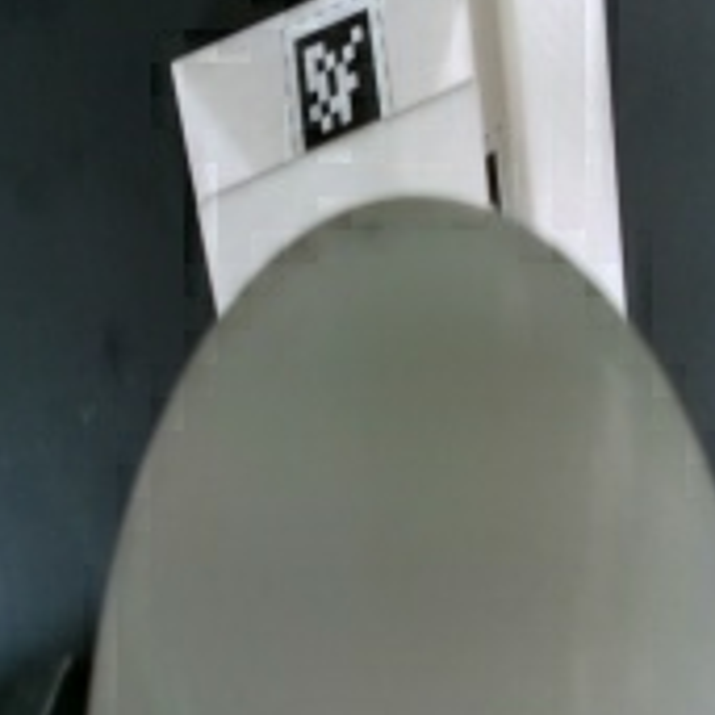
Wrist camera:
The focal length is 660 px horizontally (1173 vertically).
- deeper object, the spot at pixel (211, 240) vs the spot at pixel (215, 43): the spot at pixel (215, 43)
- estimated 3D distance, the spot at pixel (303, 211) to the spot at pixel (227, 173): 5.1 centimetres
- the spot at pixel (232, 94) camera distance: 17.3 centimetres
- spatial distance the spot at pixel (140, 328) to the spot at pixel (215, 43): 5.3 centimetres
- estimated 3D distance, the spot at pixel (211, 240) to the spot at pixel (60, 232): 8.5 centimetres
